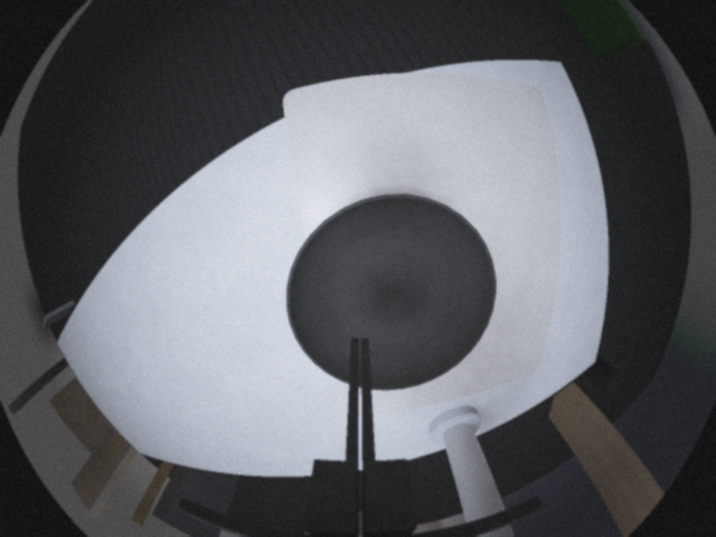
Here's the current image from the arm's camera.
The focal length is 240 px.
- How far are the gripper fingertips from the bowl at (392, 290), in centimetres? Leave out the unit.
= 10.2
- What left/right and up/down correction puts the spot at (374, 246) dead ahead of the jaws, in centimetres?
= right by 1.4, up by 4.5
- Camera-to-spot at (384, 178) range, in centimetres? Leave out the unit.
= 21.5
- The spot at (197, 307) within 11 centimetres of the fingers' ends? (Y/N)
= N
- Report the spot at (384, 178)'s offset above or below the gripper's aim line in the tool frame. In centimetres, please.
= up by 11.1
